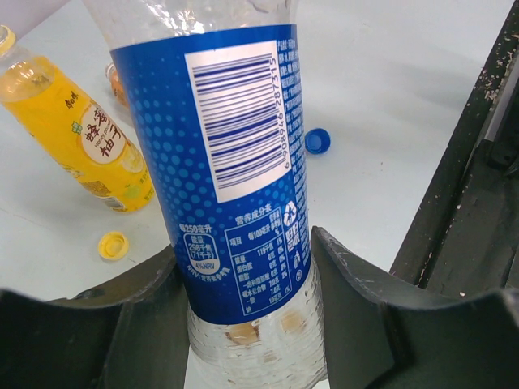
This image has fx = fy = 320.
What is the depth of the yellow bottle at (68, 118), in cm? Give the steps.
Actual span ~ 5.5 cm
Edge pixels: (42, 145), (90, 98)
Span in pixels = sqrt((90 - 42)**2 + (145 - 98)**2) = 67 px
Depth = focal length * actual span / span in pixels = 320 * 5.5 / 67 = 26.3 cm
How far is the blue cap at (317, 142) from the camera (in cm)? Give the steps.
Actual span ~ 3.0 cm
Edge pixels: (317, 128), (317, 153)
Span in pixels = 153 - 128 = 25 px
Depth = focal length * actual span / span in pixels = 320 * 3.0 / 25 = 38.4 cm
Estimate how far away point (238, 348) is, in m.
0.11
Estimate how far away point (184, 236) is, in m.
0.09
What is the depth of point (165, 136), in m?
0.08
